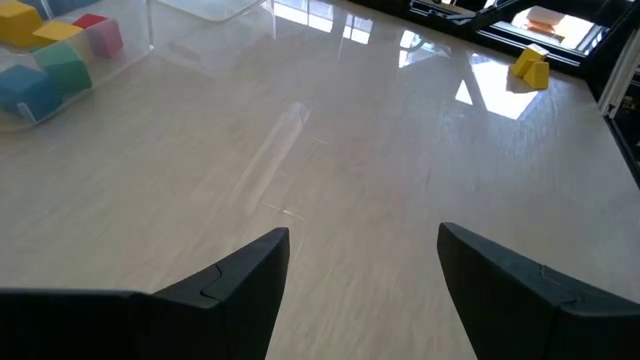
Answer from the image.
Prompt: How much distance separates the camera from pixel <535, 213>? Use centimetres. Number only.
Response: 31.6

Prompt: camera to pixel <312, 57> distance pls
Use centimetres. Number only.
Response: 42.6

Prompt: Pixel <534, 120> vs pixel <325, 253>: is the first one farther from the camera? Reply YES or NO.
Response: YES.

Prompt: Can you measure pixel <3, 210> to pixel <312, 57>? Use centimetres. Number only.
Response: 34.5

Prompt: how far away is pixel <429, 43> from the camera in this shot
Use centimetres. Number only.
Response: 52.5

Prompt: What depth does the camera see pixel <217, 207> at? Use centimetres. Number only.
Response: 25.2

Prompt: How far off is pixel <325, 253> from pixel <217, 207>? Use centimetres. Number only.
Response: 9.1

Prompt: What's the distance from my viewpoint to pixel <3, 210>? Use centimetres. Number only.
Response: 21.9

